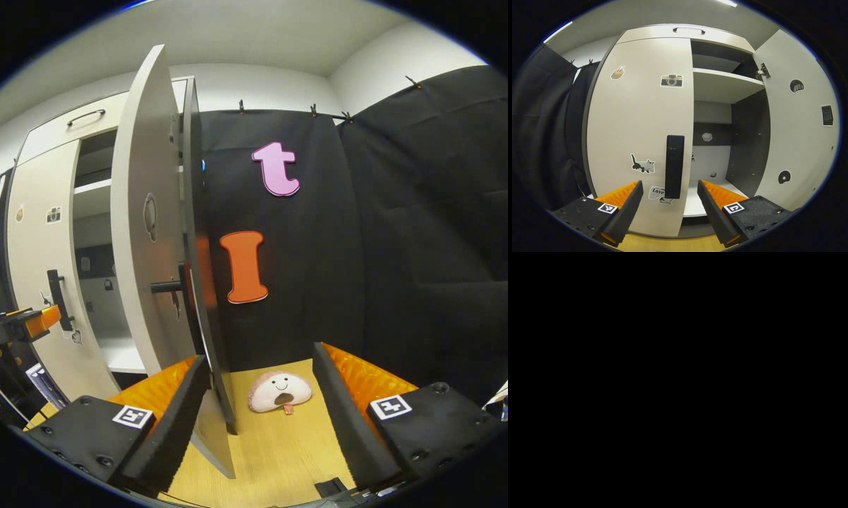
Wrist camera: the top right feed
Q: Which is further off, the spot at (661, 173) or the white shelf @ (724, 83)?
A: The white shelf @ (724, 83) is farther.
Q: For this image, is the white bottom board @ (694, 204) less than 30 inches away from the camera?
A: yes
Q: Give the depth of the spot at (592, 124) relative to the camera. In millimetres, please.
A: About 210 millimetres from the camera.
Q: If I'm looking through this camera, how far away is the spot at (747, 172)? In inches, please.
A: The spot at (747, 172) sits about 13.8 inches away.
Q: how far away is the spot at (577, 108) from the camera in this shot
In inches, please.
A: The camera is 23.3 inches from the spot at (577, 108).
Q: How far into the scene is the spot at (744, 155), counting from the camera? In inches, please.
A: Close to 15.5 inches.
